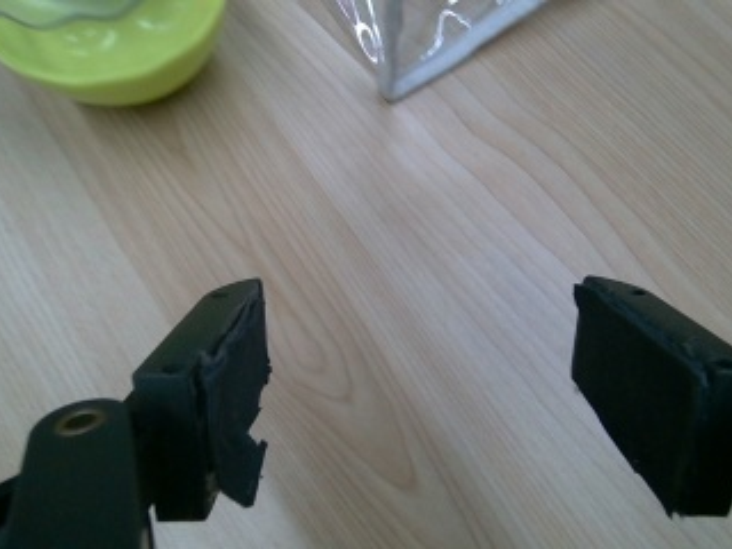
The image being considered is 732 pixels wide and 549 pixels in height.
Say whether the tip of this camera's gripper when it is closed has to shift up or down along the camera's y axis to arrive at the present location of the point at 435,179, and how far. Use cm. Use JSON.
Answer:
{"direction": "up", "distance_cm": 4.6}

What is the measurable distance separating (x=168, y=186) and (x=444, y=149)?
0.375 feet

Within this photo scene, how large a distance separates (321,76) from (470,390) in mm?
147

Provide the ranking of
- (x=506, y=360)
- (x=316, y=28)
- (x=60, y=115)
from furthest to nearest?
(x=316, y=28), (x=60, y=115), (x=506, y=360)

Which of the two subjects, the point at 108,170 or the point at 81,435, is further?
the point at 108,170

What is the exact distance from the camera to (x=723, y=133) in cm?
22.3

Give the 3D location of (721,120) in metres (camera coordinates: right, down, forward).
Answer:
(0.166, -0.072, 0.226)

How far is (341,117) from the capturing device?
8.41 inches

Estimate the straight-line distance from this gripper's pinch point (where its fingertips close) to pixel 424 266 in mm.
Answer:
83

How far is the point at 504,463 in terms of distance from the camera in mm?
173

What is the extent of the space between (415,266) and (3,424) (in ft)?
0.500

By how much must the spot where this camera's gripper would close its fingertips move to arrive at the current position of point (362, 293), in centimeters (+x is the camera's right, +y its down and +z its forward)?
(-1.3, 0.1, 7.7)

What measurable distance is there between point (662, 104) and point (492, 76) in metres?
0.081

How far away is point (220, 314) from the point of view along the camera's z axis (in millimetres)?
86

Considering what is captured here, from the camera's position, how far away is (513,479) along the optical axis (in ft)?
0.562

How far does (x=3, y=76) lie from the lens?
21.0 cm

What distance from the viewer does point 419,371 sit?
0.594 feet

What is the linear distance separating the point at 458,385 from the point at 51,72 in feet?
0.575

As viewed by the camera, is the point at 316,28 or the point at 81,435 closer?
the point at 81,435

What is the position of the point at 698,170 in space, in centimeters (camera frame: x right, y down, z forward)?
(14.8, -4.6, 21.6)

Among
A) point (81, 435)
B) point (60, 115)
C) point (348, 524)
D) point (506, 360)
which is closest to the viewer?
point (81, 435)

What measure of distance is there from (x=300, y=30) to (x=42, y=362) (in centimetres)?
17.3

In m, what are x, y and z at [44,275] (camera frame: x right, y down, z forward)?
(-0.118, 0.000, 0.185)

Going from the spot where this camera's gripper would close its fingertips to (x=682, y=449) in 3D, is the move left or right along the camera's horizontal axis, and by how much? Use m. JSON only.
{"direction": "right", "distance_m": 0.033}

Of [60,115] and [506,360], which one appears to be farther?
[60,115]

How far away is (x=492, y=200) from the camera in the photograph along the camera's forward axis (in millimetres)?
205

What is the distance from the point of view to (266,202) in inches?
7.84
